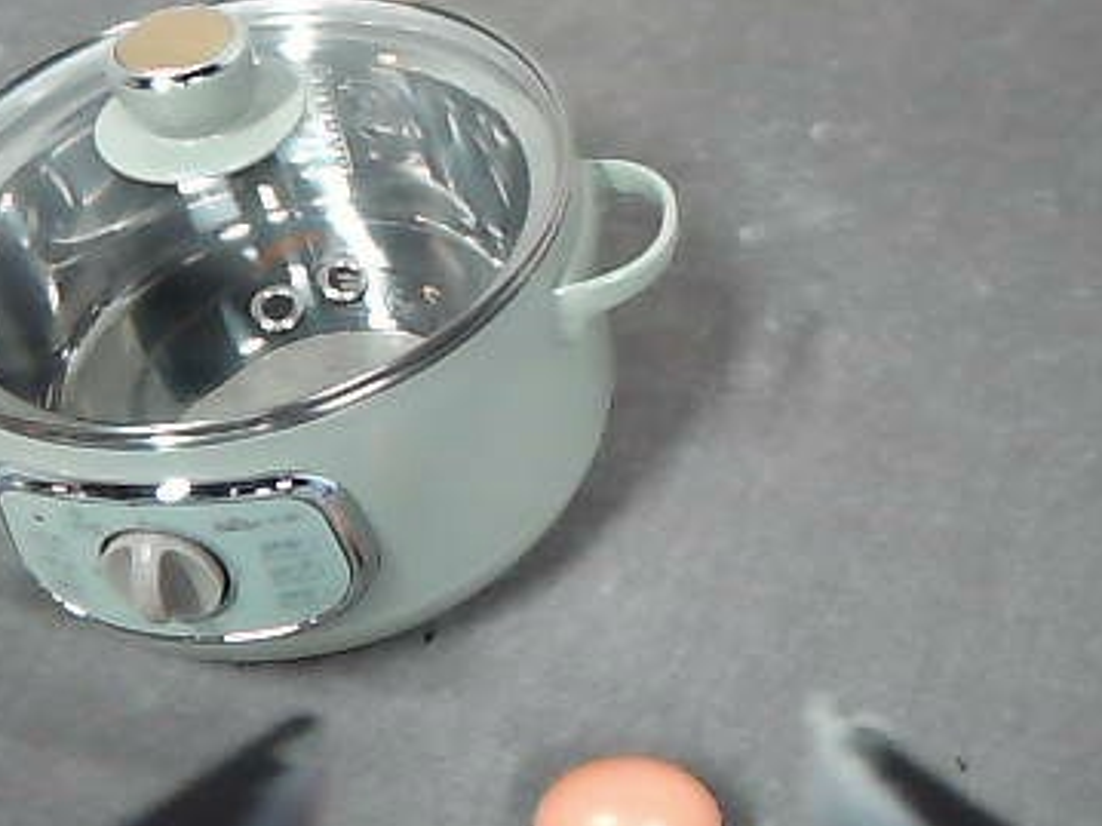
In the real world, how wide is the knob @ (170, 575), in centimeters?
Around 3.9 centimetres.
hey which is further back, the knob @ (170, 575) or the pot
The pot.
